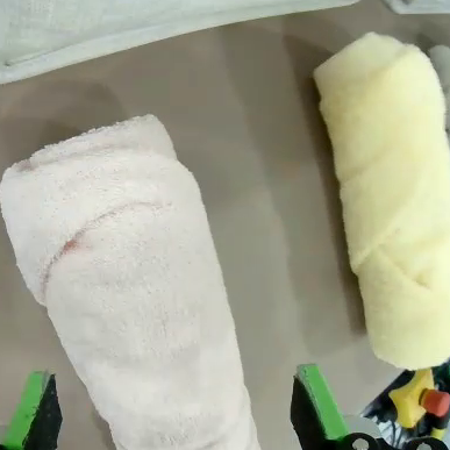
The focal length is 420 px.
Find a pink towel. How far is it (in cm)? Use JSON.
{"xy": [129, 326], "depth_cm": 14.5}
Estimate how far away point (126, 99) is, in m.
0.200
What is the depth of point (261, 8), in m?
0.209
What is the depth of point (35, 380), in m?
0.132
